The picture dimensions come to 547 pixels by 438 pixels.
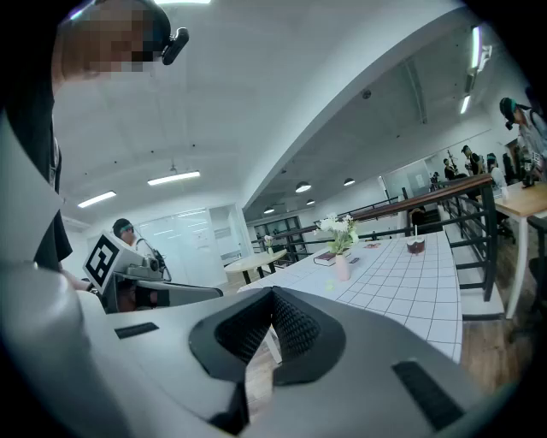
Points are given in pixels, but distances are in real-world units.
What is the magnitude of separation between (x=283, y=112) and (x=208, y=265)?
3949 millimetres

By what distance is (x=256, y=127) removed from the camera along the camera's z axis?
2.352 metres

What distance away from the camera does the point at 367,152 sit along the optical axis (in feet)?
13.766

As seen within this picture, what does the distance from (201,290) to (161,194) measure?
445.3 cm

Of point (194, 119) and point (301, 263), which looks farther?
point (194, 119)

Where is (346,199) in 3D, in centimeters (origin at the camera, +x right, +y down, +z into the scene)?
(364.4, -101.5, 589.4)

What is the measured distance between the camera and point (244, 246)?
13.627 feet

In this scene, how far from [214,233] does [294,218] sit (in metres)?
3.804

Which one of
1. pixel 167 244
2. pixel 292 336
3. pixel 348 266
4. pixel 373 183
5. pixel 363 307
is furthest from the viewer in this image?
pixel 373 183

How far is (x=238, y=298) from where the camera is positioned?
0.084 m

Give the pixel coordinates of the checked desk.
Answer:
(402, 278)

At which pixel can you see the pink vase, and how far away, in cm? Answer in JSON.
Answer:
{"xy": [342, 268], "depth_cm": 51.8}

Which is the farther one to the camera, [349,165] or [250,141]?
[349,165]

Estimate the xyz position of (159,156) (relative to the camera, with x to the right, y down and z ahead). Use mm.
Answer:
(-2984, -1677, 2518)

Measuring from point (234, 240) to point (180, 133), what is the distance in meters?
3.588

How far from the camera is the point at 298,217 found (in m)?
6.004

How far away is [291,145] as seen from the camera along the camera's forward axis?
1636 mm

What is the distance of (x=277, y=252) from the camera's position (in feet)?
6.159

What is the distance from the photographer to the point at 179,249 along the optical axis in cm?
307.1
